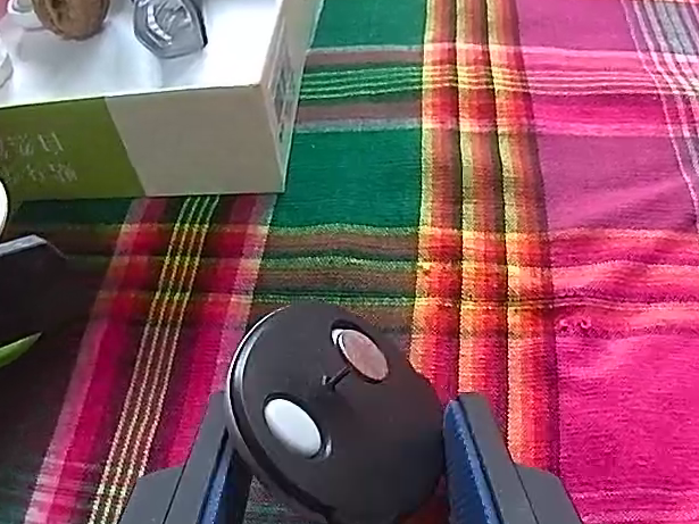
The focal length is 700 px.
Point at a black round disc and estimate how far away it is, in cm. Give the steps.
Pixel: (348, 442)
Edge pixels: (238, 351), (436, 487)
Apparent size = √((436 − 238)² + (487 − 351)²) = 240 px
Actual size ≈ 4.0 cm
Depth = focal length × actual size / apparent size = 700 × 4.0 / 240 = 11.7 cm
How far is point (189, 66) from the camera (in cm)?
21.7
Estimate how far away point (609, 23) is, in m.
0.214
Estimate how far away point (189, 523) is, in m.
0.083
